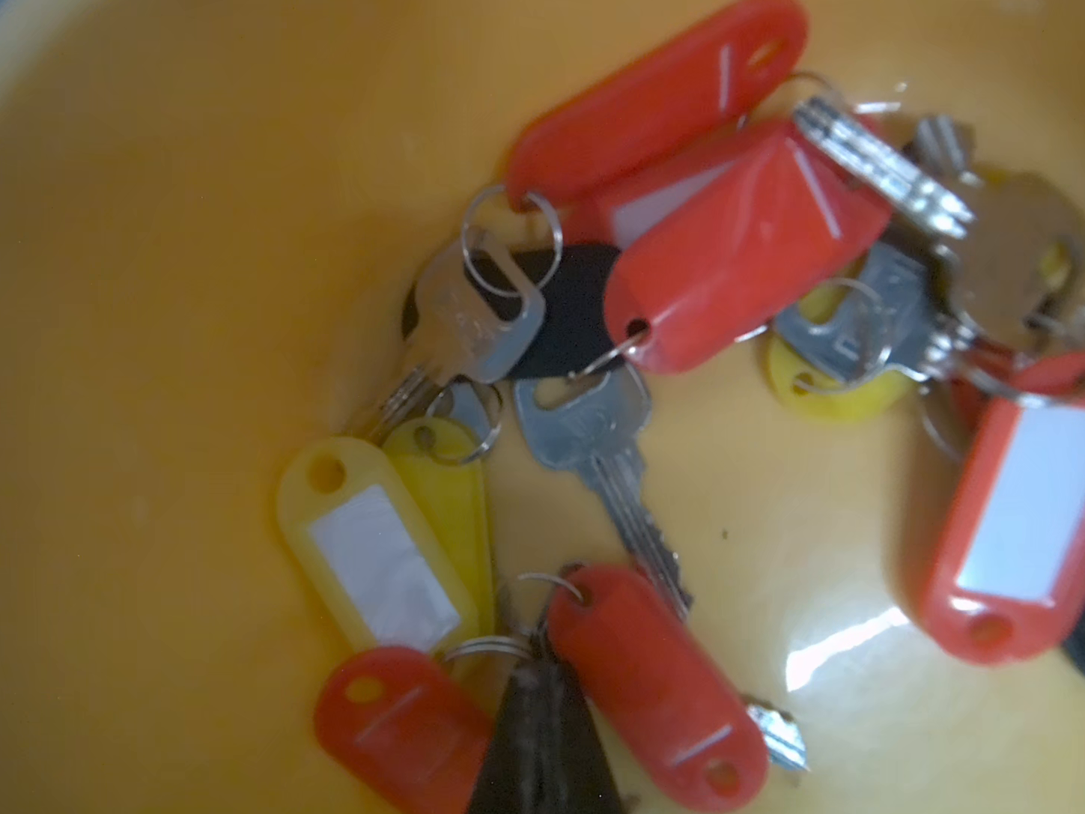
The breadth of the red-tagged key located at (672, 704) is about 0.021 metres.
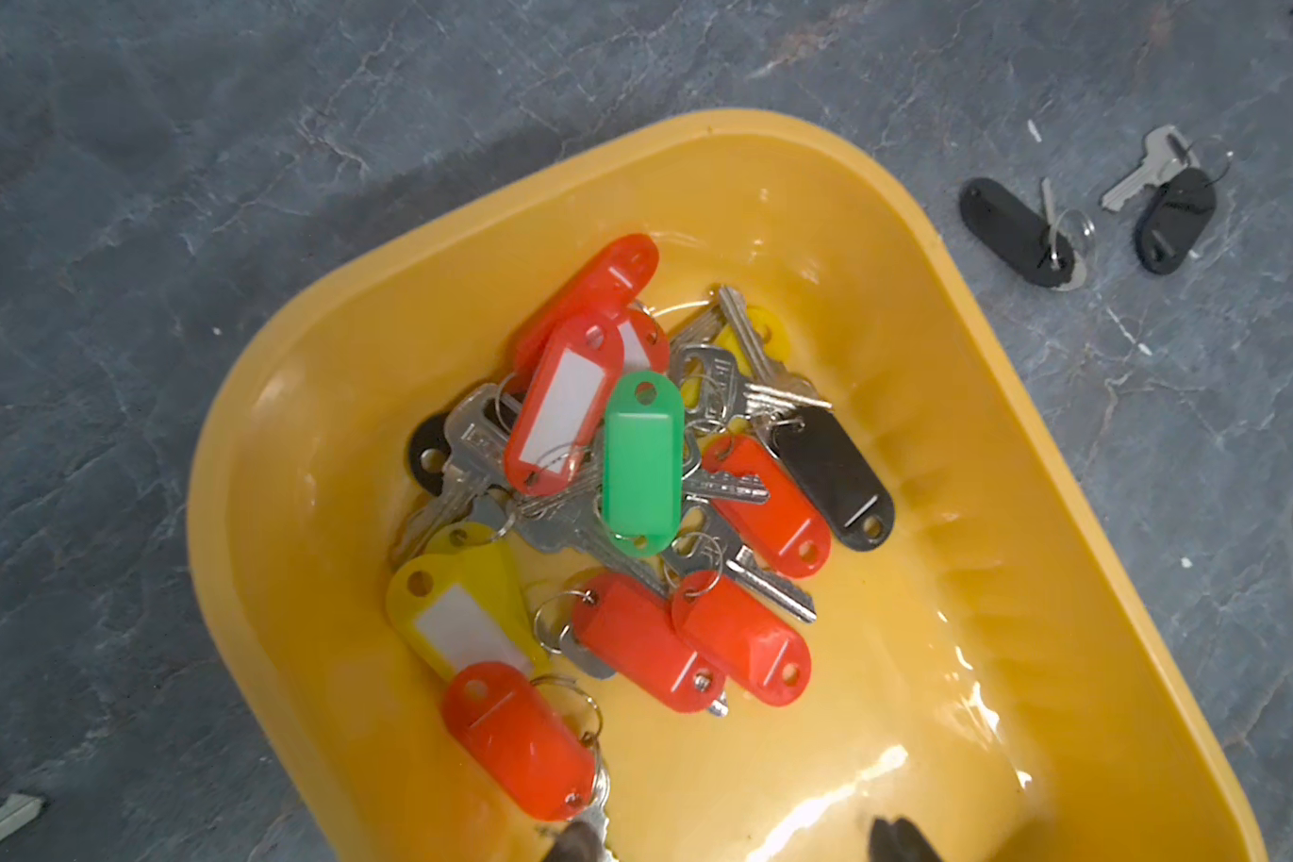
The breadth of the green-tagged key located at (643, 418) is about 0.022 metres.
